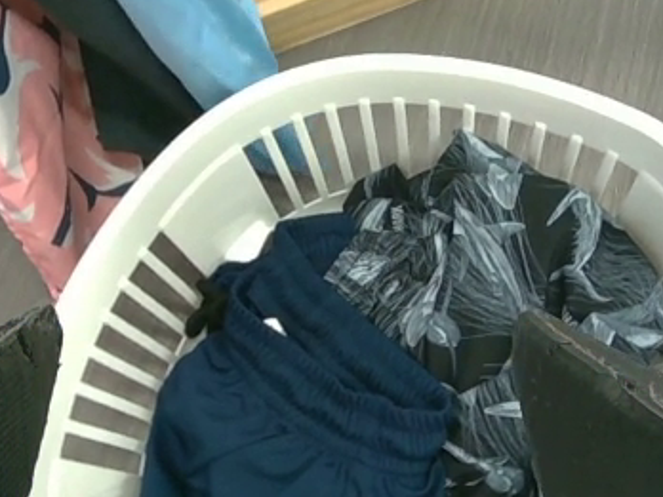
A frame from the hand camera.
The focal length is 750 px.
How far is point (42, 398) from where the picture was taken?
13.7 cm
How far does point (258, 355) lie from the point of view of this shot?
47.8 cm
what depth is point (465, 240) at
46.5 cm
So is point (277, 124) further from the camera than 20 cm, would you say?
yep
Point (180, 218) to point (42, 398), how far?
34.1 cm
